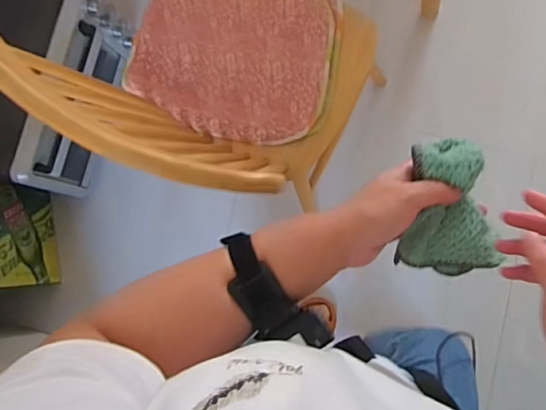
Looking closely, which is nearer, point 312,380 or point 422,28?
point 312,380

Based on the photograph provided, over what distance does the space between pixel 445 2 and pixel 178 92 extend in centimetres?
80.9

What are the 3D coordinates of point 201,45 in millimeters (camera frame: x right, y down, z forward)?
(-145, -328, 1053)

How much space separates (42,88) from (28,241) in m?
0.858

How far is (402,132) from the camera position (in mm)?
1485

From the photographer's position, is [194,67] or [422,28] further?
[422,28]

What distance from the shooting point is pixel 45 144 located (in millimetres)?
1210

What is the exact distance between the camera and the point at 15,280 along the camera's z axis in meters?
1.298

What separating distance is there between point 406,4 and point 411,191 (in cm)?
122.8

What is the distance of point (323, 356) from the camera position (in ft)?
1.076

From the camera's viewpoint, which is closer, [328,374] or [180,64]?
[328,374]

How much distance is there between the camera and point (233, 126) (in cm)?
101.8

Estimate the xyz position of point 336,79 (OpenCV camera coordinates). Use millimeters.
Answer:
(132, -256, 1016)

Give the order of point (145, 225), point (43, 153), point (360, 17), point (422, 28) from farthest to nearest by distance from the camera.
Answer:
point (145, 225) > point (422, 28) > point (43, 153) > point (360, 17)

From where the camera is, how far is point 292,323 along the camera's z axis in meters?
0.400

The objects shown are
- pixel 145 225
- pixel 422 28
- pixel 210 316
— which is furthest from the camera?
pixel 145 225

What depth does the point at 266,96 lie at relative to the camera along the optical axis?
1031 mm

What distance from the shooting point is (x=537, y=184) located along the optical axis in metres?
1.544

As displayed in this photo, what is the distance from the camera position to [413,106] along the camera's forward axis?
1.458 meters

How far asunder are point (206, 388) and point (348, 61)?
869 millimetres

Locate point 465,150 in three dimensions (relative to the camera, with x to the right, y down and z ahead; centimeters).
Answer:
(16.9, -4.8, 42.7)

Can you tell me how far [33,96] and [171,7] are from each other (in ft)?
1.747

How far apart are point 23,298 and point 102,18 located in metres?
0.752
